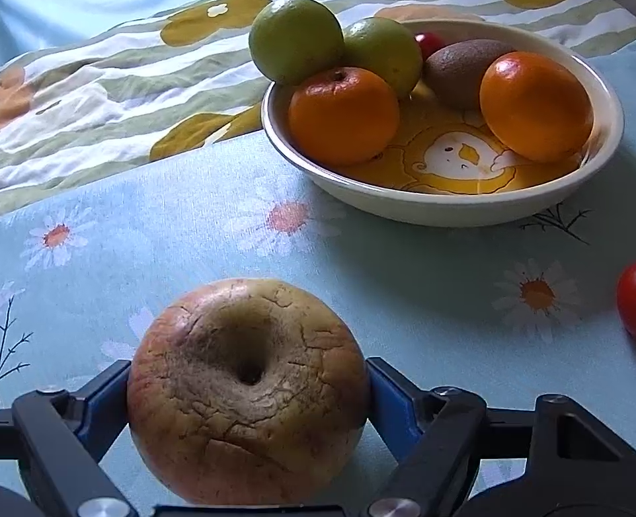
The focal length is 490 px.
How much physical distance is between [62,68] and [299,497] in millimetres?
1120

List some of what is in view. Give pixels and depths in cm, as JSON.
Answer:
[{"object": "bowl", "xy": [607, 116], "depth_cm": 22.3}, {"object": "daisy-print cloth", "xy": [389, 262], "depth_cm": 22.2}]

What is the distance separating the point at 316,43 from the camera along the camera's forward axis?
25.3cm

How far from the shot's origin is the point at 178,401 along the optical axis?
0.111m

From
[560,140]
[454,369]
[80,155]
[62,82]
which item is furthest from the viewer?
[62,82]

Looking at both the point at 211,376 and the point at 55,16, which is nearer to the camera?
the point at 211,376

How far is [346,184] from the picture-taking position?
0.206 metres

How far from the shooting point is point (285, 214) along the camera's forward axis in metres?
0.254

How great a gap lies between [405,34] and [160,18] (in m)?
1.010

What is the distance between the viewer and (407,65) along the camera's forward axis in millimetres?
271

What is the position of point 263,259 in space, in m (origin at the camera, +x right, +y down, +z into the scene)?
(-0.026, 0.001, 0.236)

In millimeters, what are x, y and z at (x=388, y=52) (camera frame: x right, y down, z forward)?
(44, -119, 268)

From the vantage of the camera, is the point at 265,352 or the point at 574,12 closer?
the point at 265,352

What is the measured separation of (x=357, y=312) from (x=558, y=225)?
4.32 inches

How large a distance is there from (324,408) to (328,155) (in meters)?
0.158

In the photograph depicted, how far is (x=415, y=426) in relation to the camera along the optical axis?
3.92 inches

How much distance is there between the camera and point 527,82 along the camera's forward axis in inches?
8.30

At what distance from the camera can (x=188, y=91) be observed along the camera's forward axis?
0.794 m
